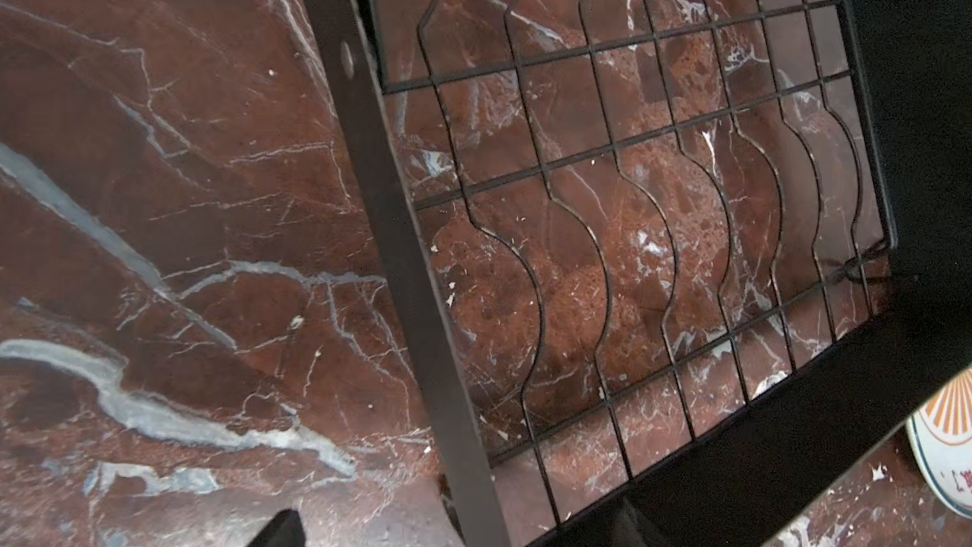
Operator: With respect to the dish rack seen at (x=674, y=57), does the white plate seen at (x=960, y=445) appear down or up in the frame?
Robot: down
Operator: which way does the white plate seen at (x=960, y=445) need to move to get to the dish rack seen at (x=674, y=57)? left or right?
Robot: left
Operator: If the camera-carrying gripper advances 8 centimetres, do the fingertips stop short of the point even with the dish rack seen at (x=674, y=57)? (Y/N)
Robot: Y
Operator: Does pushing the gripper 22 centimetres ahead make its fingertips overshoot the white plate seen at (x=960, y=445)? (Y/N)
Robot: Y
